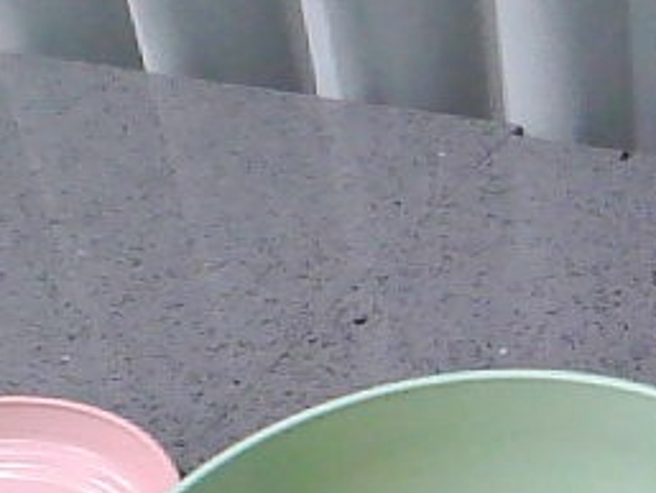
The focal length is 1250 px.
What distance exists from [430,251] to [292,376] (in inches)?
4.39

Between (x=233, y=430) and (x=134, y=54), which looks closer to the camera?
(x=233, y=430)

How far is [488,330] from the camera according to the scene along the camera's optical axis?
1.787ft

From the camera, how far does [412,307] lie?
570mm

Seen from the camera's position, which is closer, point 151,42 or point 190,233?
point 190,233

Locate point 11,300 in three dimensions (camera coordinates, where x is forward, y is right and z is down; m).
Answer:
(0.639, -0.152, 0.027)

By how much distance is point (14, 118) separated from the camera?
2.773 feet

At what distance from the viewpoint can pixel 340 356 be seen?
1.794ft

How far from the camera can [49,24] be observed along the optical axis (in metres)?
0.918

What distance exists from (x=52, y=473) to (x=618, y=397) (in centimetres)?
23.9

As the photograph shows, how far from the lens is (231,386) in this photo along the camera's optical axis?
1.771 feet

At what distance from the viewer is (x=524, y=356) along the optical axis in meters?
0.523

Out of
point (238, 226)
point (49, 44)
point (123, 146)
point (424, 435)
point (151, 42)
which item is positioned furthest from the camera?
point (49, 44)

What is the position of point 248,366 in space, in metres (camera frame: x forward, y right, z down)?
(0.551, -0.034, 0.052)

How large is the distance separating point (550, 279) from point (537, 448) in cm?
22.4

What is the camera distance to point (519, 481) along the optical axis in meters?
0.360

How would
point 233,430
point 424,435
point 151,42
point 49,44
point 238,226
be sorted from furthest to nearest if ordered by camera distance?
point 49,44
point 151,42
point 238,226
point 233,430
point 424,435

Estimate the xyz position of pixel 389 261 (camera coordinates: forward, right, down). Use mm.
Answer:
(610, 30, 7)

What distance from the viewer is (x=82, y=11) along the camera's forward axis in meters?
0.896

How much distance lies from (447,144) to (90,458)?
310mm

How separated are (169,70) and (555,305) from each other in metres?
0.400

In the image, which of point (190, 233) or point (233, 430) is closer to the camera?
point (233, 430)

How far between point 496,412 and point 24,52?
2.198 ft
